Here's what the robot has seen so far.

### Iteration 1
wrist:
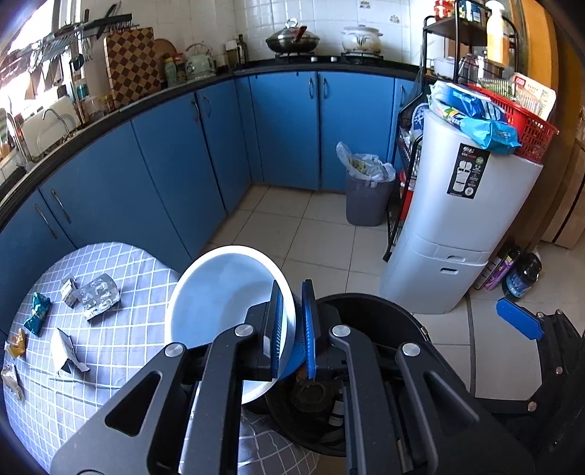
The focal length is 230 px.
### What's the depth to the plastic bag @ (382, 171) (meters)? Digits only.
0.954

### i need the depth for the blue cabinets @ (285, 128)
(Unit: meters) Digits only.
1.135


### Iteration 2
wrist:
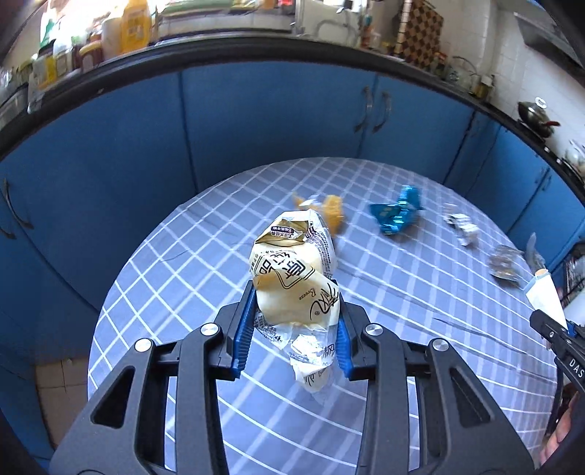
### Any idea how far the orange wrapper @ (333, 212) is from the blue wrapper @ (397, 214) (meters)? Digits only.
0.072


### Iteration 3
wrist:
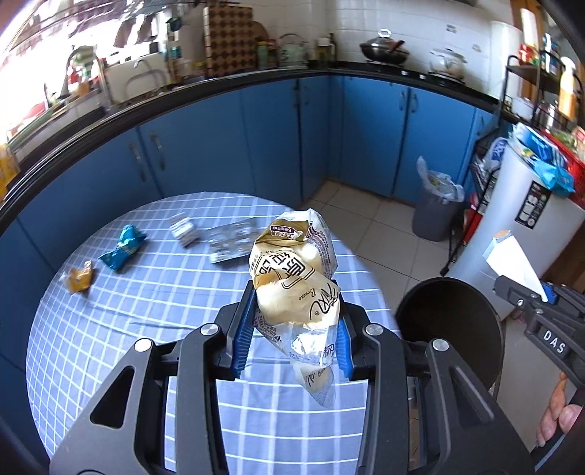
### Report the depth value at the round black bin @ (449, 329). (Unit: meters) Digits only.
0.339

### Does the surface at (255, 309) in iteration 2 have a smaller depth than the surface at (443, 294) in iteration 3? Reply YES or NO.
YES.


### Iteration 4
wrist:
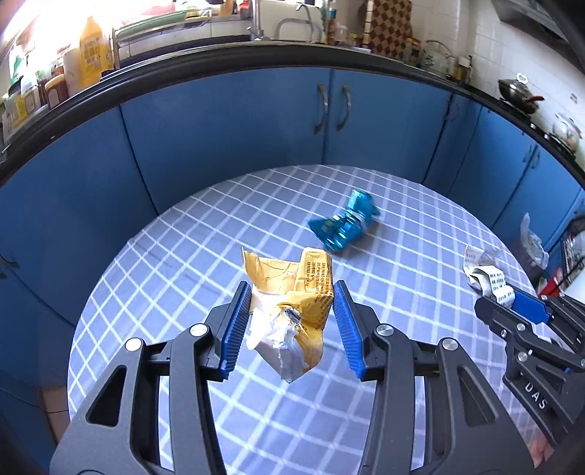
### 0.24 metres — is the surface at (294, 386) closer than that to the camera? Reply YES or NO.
YES.

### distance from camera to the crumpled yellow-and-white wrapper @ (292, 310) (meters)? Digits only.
0.098

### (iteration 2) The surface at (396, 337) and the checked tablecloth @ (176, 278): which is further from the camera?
checked tablecloth @ (176, 278)

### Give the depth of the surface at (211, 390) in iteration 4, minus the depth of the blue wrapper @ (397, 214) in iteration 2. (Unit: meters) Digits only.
-0.095


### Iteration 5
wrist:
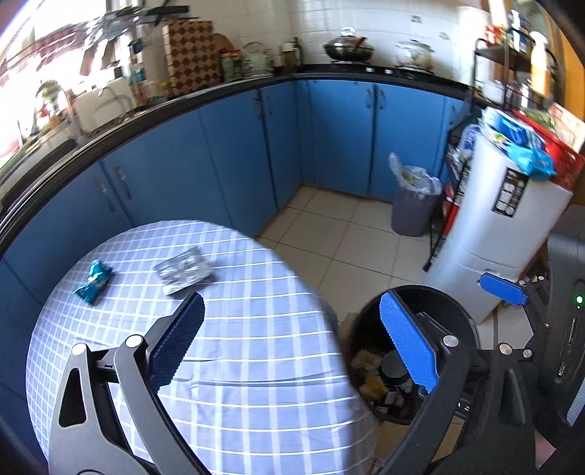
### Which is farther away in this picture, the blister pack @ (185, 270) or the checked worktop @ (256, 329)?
blister pack

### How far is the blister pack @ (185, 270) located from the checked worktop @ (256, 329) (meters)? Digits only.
0.127

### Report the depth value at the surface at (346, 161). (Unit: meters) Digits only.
1.266

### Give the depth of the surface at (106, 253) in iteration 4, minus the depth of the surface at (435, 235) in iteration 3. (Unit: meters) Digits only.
-0.742


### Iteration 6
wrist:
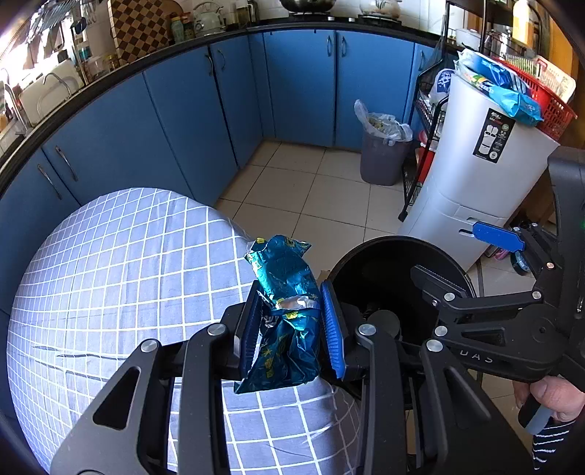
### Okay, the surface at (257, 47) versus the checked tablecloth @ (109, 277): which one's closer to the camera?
checked tablecloth @ (109, 277)

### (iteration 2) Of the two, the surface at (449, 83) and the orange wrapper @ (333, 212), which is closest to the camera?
orange wrapper @ (333, 212)

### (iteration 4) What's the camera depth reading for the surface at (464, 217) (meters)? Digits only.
0.267

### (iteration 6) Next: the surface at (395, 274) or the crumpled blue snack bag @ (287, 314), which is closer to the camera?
crumpled blue snack bag @ (287, 314)

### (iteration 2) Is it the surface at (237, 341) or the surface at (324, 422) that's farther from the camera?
surface at (324, 422)

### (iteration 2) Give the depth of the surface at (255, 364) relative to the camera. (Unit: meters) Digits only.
0.136

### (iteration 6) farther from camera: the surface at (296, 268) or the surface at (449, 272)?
surface at (449, 272)

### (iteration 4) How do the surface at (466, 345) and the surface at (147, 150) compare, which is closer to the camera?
surface at (466, 345)

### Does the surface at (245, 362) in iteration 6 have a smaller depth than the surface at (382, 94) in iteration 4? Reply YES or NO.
YES.

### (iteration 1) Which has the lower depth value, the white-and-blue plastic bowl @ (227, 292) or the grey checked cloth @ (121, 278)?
white-and-blue plastic bowl

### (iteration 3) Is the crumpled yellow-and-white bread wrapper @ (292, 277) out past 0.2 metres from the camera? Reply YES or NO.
NO.

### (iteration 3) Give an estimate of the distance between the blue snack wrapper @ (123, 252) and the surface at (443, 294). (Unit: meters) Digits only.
0.522

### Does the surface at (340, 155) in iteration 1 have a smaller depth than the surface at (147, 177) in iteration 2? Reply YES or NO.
NO.

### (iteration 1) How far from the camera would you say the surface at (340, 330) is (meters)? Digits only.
0.079

